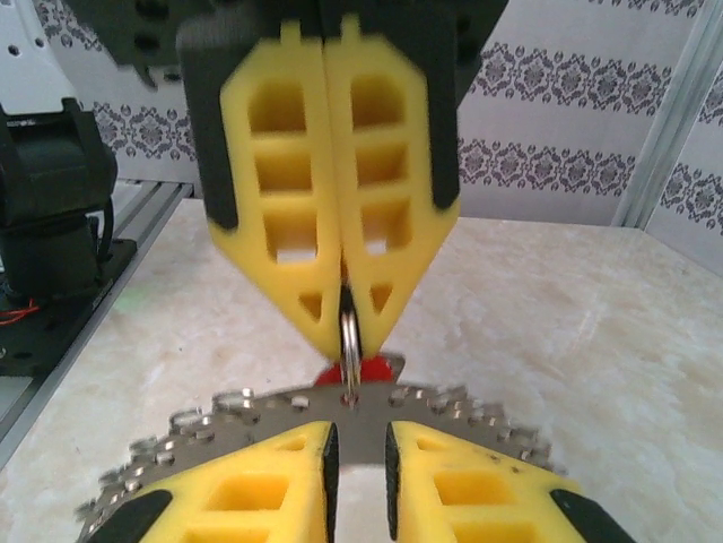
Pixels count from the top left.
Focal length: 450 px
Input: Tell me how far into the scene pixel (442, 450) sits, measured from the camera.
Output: 7.6 centimetres
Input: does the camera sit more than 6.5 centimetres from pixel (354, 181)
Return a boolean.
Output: True
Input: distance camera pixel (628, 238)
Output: 67.2 centimetres
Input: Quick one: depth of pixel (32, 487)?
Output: 22.6 centimetres
